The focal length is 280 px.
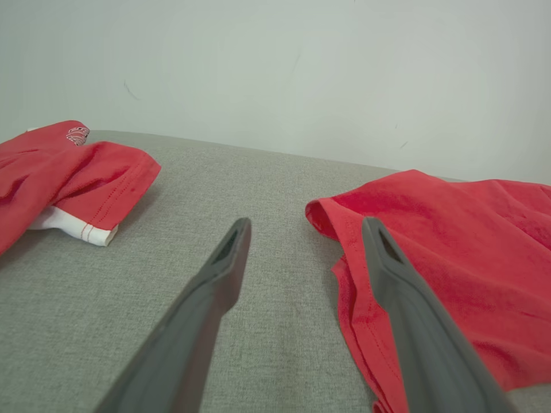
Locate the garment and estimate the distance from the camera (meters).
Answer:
(509, 258), 0.241 meters

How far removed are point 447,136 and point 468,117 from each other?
2.17 inches

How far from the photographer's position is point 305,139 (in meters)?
0.588

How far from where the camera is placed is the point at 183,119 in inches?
22.51

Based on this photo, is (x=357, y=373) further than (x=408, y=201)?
No

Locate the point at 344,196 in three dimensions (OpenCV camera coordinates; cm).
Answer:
(6.4, -0.9, 25.7)

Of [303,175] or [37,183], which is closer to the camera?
[37,183]

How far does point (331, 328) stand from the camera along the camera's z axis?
0.598 ft

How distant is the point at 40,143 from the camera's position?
0.296m

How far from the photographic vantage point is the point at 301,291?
202 mm

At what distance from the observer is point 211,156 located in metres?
0.376

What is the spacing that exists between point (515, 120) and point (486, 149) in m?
0.082

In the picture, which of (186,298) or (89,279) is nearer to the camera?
(186,298)

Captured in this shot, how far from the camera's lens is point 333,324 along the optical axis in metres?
0.184

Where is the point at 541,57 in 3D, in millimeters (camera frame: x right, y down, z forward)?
(527, -298, 482)

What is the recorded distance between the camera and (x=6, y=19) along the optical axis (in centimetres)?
48.3

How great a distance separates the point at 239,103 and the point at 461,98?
45.1 cm

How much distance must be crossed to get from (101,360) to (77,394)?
1.8 centimetres
